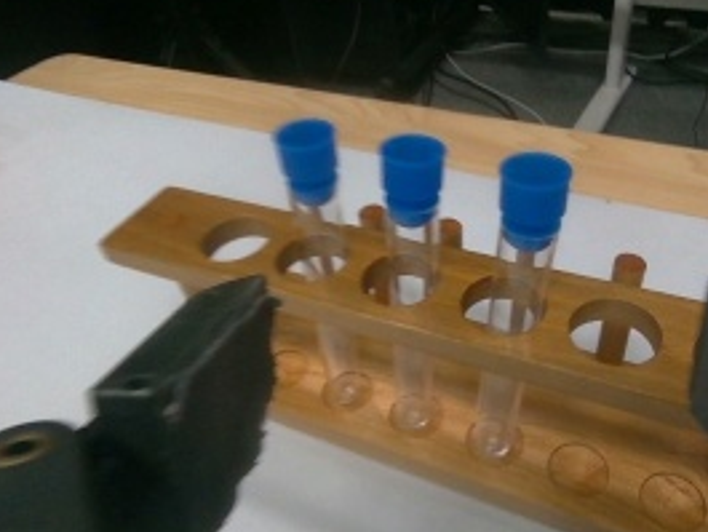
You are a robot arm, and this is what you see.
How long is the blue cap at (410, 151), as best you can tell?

Around 2.3 cm

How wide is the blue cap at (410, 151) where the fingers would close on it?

Around 1.4 cm

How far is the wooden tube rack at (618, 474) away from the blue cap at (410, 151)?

Around 12.7 cm

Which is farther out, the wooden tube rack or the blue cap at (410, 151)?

The wooden tube rack

